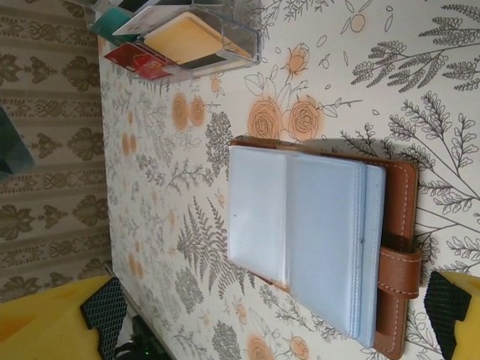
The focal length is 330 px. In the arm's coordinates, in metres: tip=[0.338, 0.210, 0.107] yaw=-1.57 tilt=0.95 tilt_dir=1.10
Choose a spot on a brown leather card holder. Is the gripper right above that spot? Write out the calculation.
Brown leather card holder: at (399, 265)
Going straight down, the gripper lands at: (431, 231)
Offset right in the image: about -0.008 m
Offset up in the image: about -0.015 m
Image right, in the arm's axes = (cos(yaw), sin(yaw)) = (cos(-1.57), sin(-1.57)) = (0.001, -1.000)
Image up, in the arm's axes = (-sin(yaw), cos(yaw)) = (1.000, 0.001)
Move = offset right * image right + offset up * image up = -0.008 * (0.001, -1.000) + (-0.015) * (1.000, 0.001) = (-0.015, 0.008) m
Target = tip + move = (0.338, 0.210) + (-0.015, 0.008) = (0.323, 0.218) m
Distance to move = sqrt((-0.015)^2 + 0.008^2) = 0.017 m
Lined up (within 0.02 m)? 0.017 < 0.02, so yes
